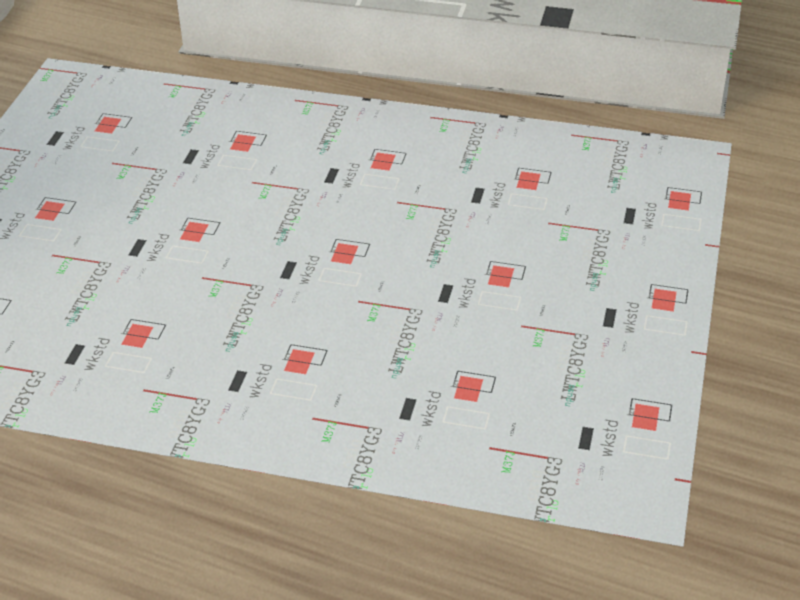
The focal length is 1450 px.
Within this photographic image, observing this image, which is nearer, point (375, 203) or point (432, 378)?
point (432, 378)

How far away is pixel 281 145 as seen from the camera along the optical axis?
586 mm

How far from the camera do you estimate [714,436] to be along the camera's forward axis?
464 mm

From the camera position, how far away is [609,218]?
0.547m

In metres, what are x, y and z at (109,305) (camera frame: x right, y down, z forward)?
(-0.103, 0.002, 0.514)

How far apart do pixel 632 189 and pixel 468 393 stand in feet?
0.423

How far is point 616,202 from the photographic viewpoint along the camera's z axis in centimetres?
55.5

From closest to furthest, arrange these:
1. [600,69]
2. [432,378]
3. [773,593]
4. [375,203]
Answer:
[773,593], [432,378], [375,203], [600,69]

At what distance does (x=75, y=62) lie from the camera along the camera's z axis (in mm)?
634

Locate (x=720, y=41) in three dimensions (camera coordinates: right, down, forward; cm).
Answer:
(12.8, -10.3, 57.6)

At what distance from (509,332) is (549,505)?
0.256 ft

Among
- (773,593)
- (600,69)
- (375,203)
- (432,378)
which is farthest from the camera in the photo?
(600,69)

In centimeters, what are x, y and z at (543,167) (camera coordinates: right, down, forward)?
(5.7, -5.2, 57.2)

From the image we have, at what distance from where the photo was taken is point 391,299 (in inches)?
20.27

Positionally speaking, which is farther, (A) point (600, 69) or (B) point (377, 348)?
(A) point (600, 69)

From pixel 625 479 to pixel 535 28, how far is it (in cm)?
21.8

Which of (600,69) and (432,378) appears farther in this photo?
(600,69)

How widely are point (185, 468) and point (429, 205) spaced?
0.155 meters

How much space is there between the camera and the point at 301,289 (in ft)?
1.704

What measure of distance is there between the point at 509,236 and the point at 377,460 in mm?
121

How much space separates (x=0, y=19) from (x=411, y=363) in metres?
0.294

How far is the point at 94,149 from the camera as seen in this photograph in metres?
0.585

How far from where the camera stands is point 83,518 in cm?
44.2
